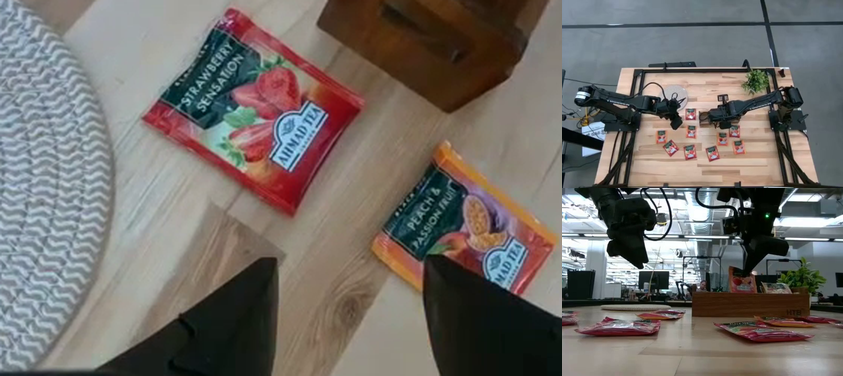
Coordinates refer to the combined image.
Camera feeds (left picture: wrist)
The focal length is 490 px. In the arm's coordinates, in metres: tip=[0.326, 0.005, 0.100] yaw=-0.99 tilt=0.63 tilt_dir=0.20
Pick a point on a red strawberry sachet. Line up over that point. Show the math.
Red strawberry sachet: at (255, 109)
Where the gripper would land: (271, 295)
Offset right in the image ≈ -0.011 m
Offset up in the image ≈ 0.079 m
Image right, in the arm's axes = (cos(yaw), sin(yaw)) = (cos(-0.99), sin(-0.99)) = (0.549, -0.836)
Image up, in the arm's axes = (-sin(yaw), cos(yaw)) = (0.836, 0.549)
Move = offset right * image right + offset up * image up = -0.011 * (0.549, -0.836) + 0.079 * (0.836, 0.549) = (0.060, 0.053) m
Goal = tip + move = (0.326, 0.005) + (0.060, 0.053) = (0.386, 0.058) m
Distance to move = sqrt(0.060^2 + 0.053^2) = 0.080 m
Already lined up (within 0.02 m)? 0.080 >= 0.02, so no
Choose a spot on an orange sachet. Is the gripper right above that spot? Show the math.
Orange sachet: at (465, 229)
Where the gripper would land: (271, 295)
Offset right in the image ≈ 0.090 m
Offset up in the image ≈ 0.031 m
Image right, in the arm's axes = (cos(yaw), sin(yaw)) = (cos(-0.99), sin(-0.99)) = (0.549, -0.836)
Image up, in the arm's axes = (-sin(yaw), cos(yaw)) = (0.836, 0.549)
Move = offset right * image right + offset up * image up = 0.090 * (0.549, -0.836) + 0.031 * (0.836, 0.549) = (0.075, -0.058) m
Goal = tip + move = (0.326, 0.005) + (0.075, -0.058) = (0.401, -0.053) m
Distance to move = sqrt(0.075^2 + (-0.058)^2) = 0.095 m
Lined up (within 0.02 m)? 0.095 >= 0.02, so no
